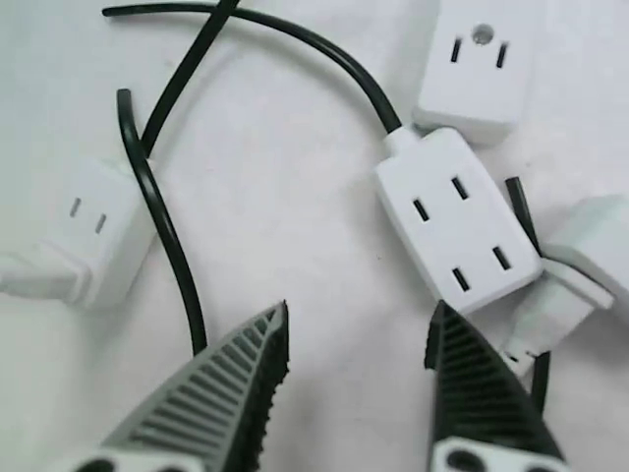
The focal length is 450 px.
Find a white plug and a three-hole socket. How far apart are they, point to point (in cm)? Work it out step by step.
White plug: at (570, 285), depth ~ 12.1 cm
Three-hole socket: at (479, 65), depth ~ 13.4 cm
Difference in the image plane ~ 6.7 cm
Depth difference = 13.4 - 12.1 = 1.3 cm
Total distance = sqrt(difference in the image plane**2 + depth difference**2) = sqrt(6.7**2 + 1.3**2) = 6.8 cm
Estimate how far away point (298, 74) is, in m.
0.171
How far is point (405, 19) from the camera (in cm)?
16.7
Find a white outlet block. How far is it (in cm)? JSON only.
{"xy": [456, 231], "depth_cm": 13.4}
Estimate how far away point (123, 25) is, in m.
0.198
